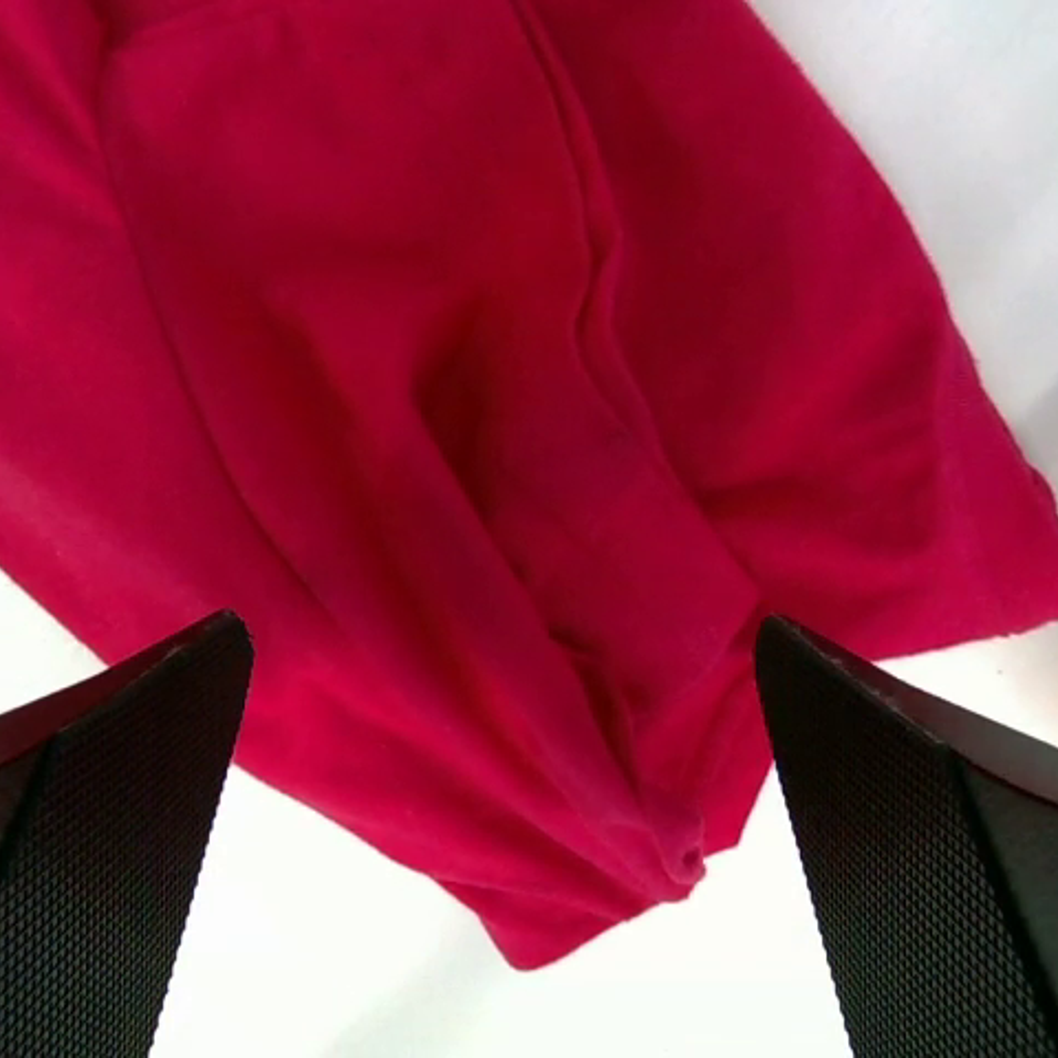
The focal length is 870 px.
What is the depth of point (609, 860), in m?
0.191
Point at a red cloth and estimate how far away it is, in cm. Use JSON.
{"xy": [497, 347], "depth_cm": 17.2}
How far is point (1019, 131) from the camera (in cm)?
18.1
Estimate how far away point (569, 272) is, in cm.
16.8
